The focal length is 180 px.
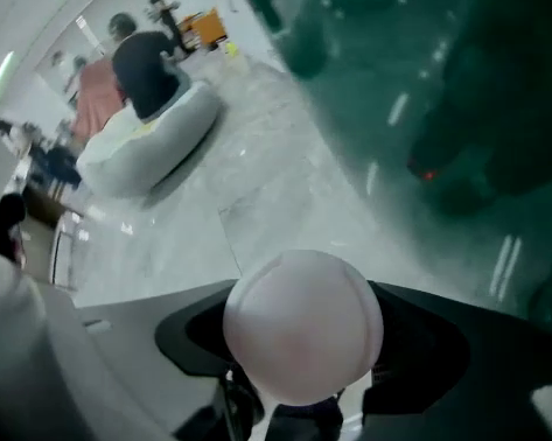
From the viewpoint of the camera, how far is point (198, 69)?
1.618 meters

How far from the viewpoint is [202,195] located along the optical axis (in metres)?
0.756

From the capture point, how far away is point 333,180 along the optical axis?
0.554 meters

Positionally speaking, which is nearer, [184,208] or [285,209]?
[285,209]

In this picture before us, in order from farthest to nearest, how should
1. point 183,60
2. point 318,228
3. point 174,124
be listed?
point 183,60
point 174,124
point 318,228

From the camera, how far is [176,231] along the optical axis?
2.448ft

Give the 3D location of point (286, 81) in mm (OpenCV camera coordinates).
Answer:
(33, -827, 866)

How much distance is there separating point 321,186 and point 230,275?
0.423m

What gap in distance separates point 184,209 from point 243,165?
0.329 meters

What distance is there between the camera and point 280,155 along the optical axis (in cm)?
67.0

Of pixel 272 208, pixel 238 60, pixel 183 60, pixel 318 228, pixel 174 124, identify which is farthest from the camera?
pixel 183 60

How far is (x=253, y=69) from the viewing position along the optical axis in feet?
3.561

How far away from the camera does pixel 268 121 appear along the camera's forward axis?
2.531ft

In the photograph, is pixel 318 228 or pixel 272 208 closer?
pixel 318 228

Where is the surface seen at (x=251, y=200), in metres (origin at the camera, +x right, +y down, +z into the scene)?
(-0.090, -0.074, 0.649)

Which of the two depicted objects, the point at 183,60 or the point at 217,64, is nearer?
the point at 217,64

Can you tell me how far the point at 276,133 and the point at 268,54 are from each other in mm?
409

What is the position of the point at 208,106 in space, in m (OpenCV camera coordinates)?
(-0.387, -0.594, 0.829)

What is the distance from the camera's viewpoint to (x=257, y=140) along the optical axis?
75.1cm

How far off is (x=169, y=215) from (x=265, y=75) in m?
1.055

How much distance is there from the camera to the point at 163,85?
78.0cm

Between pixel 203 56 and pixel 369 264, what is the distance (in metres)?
3.117

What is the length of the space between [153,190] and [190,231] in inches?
18.22
